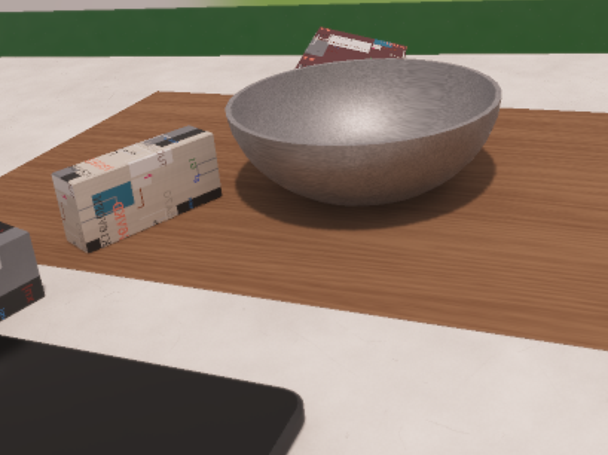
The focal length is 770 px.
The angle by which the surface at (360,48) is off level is 15 degrees.
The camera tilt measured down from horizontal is 27 degrees.
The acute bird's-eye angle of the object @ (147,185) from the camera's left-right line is 42 degrees.
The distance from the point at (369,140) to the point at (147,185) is 14.8 centimetres.
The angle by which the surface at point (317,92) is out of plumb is 22 degrees.
